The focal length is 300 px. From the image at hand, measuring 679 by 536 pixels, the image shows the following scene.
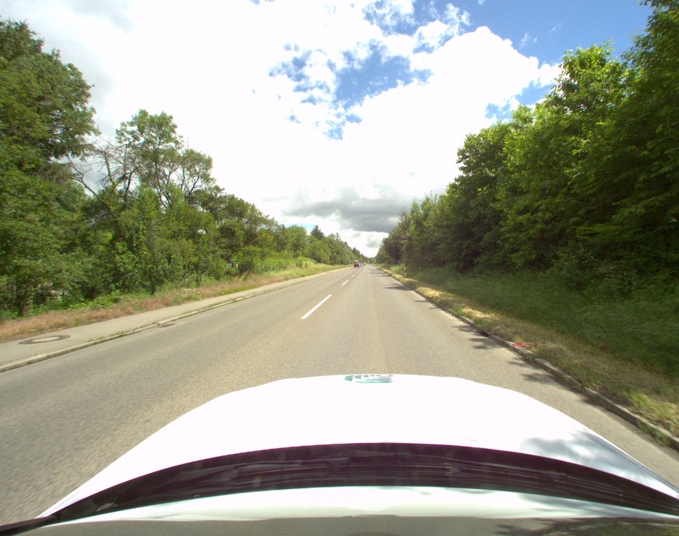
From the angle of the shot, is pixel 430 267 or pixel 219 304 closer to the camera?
pixel 219 304

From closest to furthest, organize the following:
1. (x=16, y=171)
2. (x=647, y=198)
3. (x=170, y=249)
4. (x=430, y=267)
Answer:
(x=647, y=198), (x=16, y=171), (x=170, y=249), (x=430, y=267)

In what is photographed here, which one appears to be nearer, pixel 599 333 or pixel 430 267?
pixel 599 333

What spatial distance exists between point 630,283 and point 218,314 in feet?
39.1

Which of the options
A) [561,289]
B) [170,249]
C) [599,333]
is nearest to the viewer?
[599,333]

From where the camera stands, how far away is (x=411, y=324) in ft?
24.0

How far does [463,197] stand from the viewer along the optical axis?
60.9ft

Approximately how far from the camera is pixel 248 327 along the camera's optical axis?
7.84 meters

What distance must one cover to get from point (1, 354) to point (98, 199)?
18.6 m

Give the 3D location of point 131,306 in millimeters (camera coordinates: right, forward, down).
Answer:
(-7192, 11231, 1319)

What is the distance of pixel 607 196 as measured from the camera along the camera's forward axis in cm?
773

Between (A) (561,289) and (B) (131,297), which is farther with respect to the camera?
(B) (131,297)

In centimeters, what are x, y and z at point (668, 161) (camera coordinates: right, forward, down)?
(688, 567, -221)

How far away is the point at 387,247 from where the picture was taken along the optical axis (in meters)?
64.3

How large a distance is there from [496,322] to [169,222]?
2173 centimetres

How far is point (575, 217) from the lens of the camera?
29.0 ft

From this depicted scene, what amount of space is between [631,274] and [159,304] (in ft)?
50.9

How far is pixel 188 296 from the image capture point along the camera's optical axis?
14323 mm

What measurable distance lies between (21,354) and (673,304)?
1248 cm

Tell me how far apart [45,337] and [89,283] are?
24.4 feet

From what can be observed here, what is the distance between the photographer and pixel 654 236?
22.5ft

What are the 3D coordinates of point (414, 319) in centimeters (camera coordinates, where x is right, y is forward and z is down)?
(202, 792, 135)

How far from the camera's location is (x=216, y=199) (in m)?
26.6
